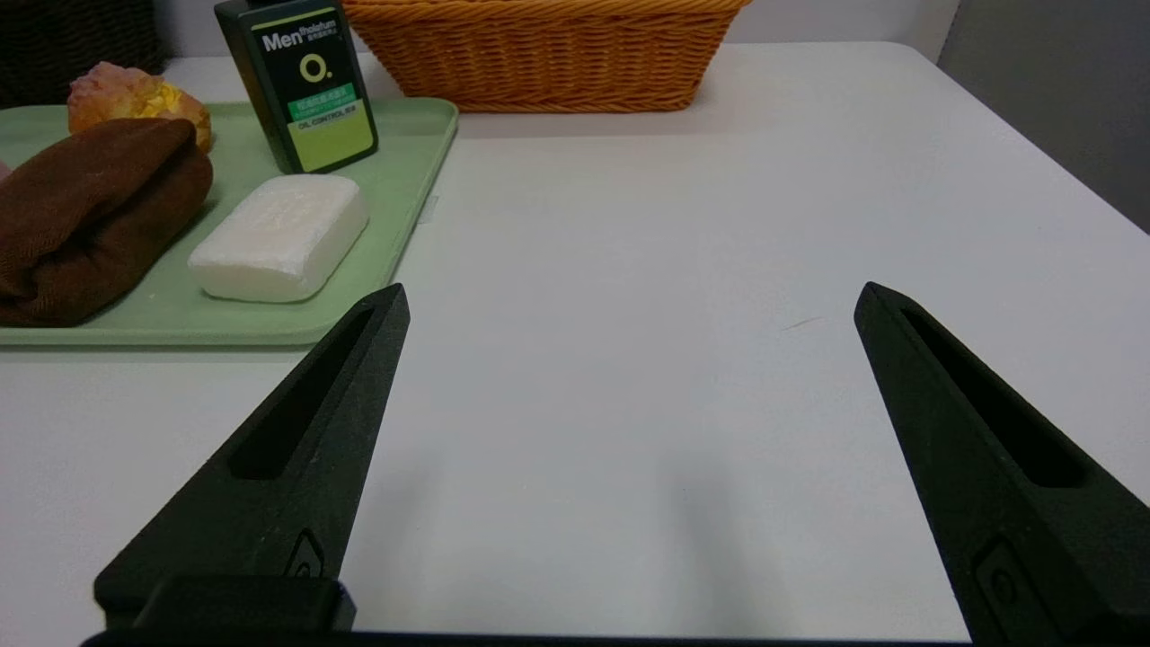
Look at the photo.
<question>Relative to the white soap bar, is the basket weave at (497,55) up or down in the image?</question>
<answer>up</answer>
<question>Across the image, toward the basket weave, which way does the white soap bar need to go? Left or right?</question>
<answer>right</answer>
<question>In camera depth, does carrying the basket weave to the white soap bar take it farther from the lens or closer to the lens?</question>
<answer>closer</answer>
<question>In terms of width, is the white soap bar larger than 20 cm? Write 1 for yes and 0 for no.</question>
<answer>0</answer>
